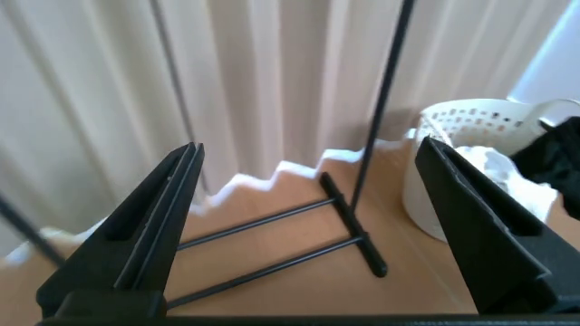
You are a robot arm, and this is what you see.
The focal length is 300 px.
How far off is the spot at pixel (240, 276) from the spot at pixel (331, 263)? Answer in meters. 0.27m
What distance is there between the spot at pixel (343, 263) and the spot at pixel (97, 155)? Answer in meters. 0.73m
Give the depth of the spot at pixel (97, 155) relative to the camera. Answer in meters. 0.74m
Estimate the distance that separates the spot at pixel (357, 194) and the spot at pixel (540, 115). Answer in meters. 0.60m
